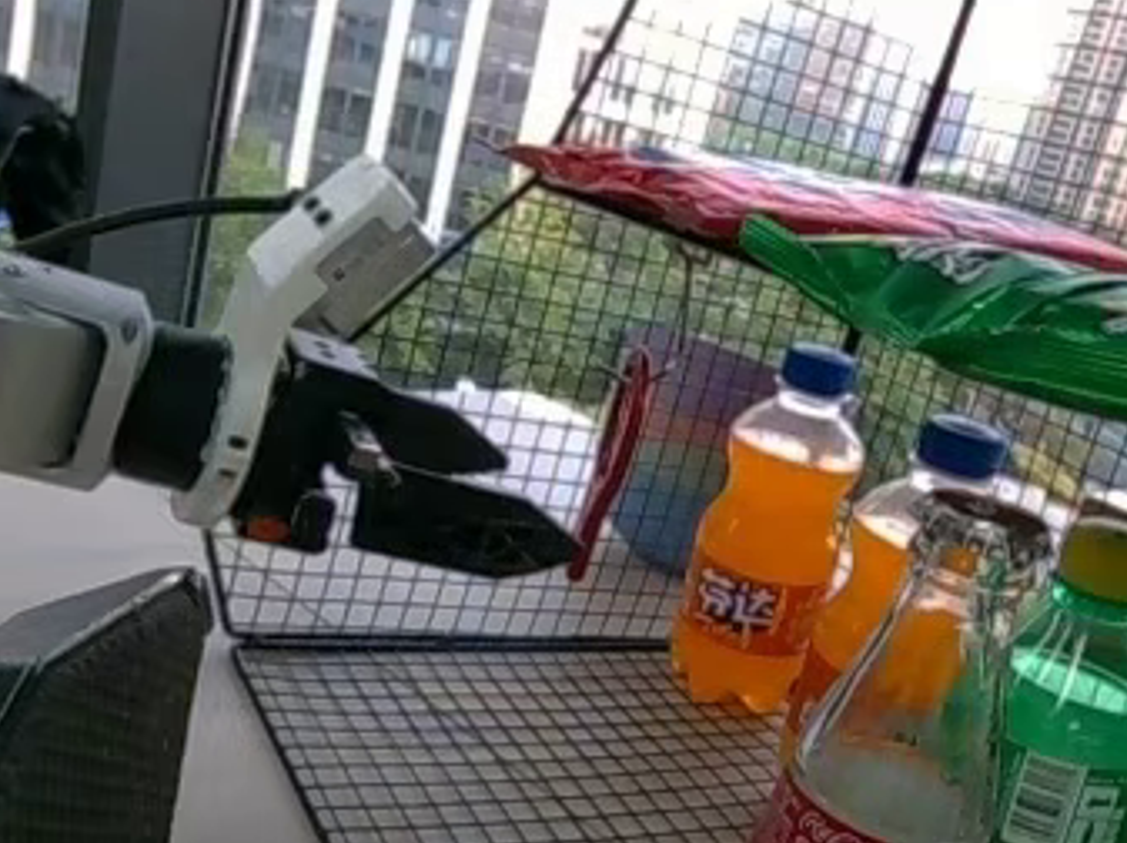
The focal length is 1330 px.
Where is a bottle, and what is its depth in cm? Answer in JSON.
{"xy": [770, 530], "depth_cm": 52.7}
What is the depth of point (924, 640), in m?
0.299
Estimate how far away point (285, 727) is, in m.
0.456
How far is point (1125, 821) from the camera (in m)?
0.376
